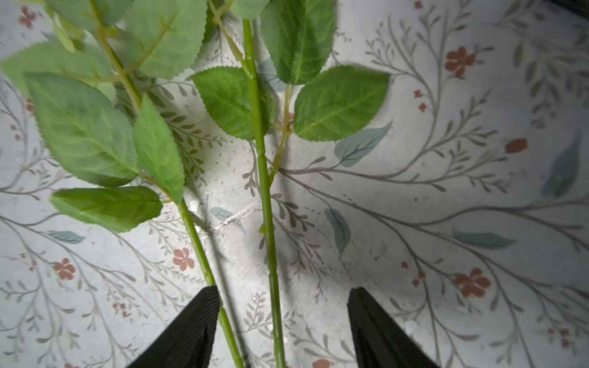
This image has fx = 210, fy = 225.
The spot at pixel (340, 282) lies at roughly 117mm from the camera.
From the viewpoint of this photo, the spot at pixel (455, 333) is 112mm away.
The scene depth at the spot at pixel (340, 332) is 119mm.
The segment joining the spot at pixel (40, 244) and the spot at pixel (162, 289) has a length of 93mm.
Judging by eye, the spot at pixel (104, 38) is 95mm from the camera.
